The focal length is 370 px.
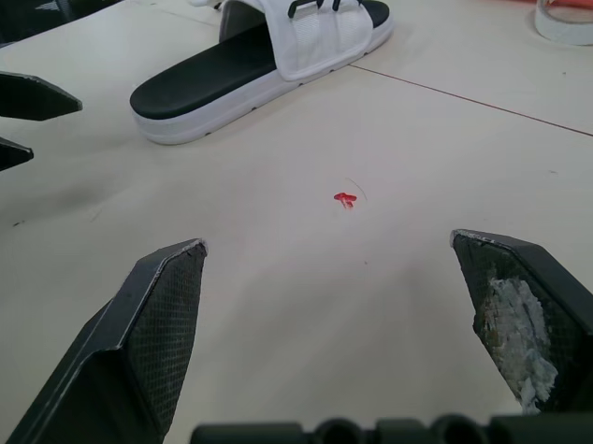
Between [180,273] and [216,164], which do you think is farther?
[216,164]

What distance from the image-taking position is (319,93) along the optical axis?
28.1 cm

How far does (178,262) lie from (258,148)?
0.173 meters

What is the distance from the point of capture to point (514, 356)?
7.2cm

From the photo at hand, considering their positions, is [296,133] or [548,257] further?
[296,133]

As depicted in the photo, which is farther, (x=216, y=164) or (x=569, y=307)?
(x=216, y=164)

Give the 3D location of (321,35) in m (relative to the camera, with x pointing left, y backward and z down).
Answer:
(-0.020, -0.292, -0.149)

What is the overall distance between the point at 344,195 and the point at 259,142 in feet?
0.269

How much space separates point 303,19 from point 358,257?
0.207m

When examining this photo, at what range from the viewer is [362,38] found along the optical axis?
31.1 centimetres

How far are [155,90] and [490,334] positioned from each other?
0.291 m

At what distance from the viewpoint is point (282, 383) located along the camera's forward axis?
127 millimetres

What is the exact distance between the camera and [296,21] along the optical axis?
27.9 centimetres

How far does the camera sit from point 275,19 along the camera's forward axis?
27.3 centimetres

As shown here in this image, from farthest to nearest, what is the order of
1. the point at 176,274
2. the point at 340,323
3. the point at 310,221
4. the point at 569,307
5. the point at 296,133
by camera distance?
the point at 296,133, the point at 310,221, the point at 340,323, the point at 176,274, the point at 569,307

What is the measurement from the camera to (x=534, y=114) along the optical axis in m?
0.224

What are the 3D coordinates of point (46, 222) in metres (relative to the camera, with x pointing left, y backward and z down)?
(0.155, -0.224, 0.001)

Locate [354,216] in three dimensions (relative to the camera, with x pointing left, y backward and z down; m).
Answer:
(-0.029, -0.188, -0.003)

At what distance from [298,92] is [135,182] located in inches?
5.52

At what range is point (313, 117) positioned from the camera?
10.24 inches

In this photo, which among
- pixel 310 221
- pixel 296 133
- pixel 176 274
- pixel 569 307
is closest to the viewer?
pixel 569 307

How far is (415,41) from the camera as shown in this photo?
12.72 inches

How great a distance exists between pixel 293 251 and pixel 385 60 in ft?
0.700
